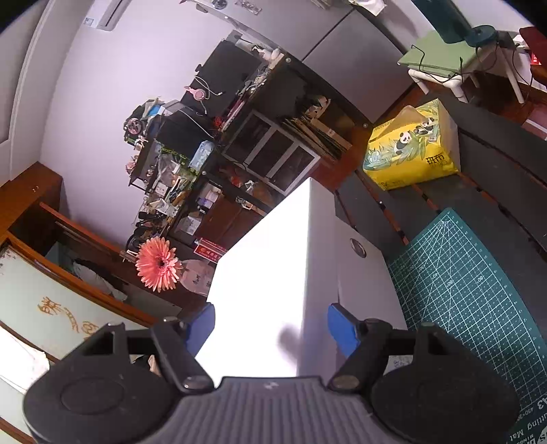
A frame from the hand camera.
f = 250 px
> What is the depth value of the box near (x=274, y=280), in millimeters? Roughly is fine.
Roughly 195 millimetres
> How far into the scene is the cluttered shelves near (x=164, y=164), counting from the camera, in millimeters? Roughly is fine.
Roughly 1869 millimetres
> Estimate, in the real 3D scene, the distance from the cluttered shelves near (x=164, y=164) to the point at (x=162, y=313). I need it in millimeters. Roughly is fine.
Roughly 2205 millimetres
> Looking at this photo, is the point at (x=132, y=205) or the green cutting mat near (x=479, y=294) farther from where the picture was taken?
The point at (x=132, y=205)
> Which is farther out, the point at (x=385, y=406) or the point at (x=403, y=177)?
The point at (x=403, y=177)
> How far is the point at (x=428, y=260) from me, looking through this camera, in millimeters? Roughly is fine.
Roughly 246 millimetres
> How far away from the viewer does the point at (x=162, y=313) sit, in millimeters? Roughly is fine.
Roughly 3248 millimetres
